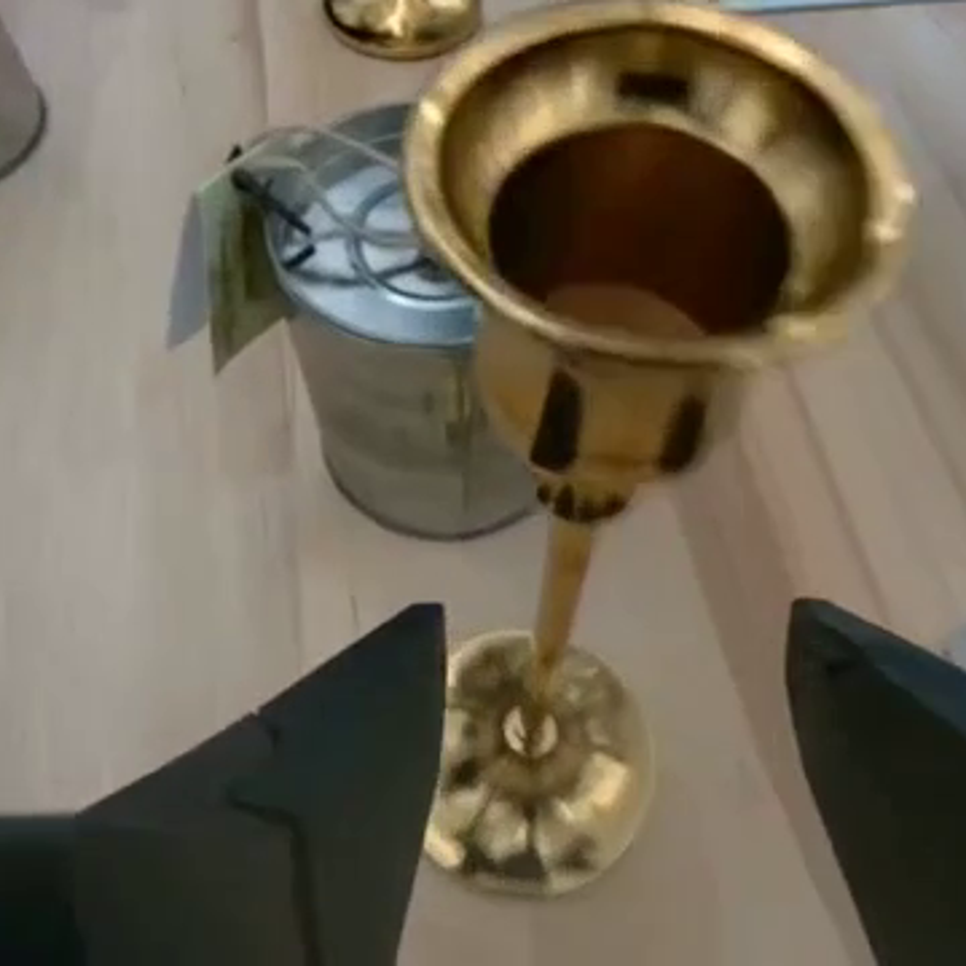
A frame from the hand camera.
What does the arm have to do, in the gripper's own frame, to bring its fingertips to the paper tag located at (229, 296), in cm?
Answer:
left: 8.2 cm; up: 2.7 cm; forward: 10.6 cm
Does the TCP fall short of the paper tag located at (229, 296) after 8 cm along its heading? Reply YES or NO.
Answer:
YES
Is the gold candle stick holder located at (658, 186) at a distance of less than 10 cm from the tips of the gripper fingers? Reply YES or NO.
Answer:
YES
